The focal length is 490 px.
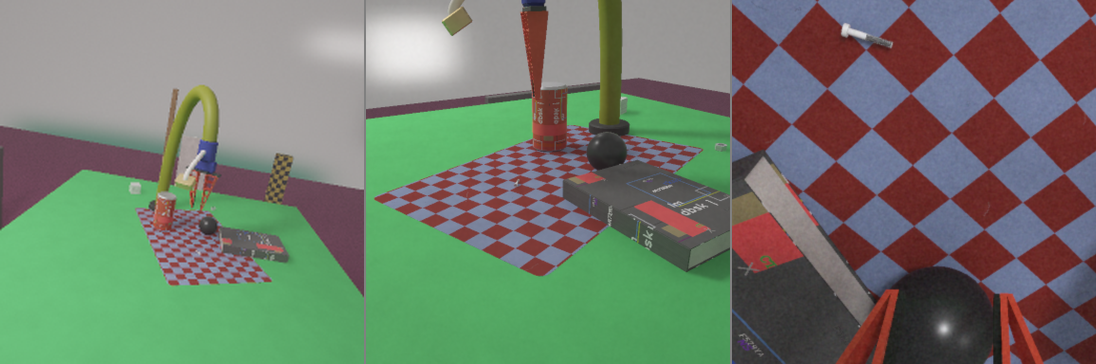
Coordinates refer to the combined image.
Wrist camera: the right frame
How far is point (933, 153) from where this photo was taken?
25.2 cm

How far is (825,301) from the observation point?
10.98 inches

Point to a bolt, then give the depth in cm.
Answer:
(863,36), 22.0 cm

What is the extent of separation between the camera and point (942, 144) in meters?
0.25

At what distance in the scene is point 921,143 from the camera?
0.25 meters

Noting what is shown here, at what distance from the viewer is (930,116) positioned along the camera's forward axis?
241mm

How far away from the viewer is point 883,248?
11.41 inches

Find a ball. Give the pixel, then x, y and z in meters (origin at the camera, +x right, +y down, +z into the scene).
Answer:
(942, 329), at (0.014, 0.072, 0.240)

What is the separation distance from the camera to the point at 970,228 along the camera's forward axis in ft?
0.90
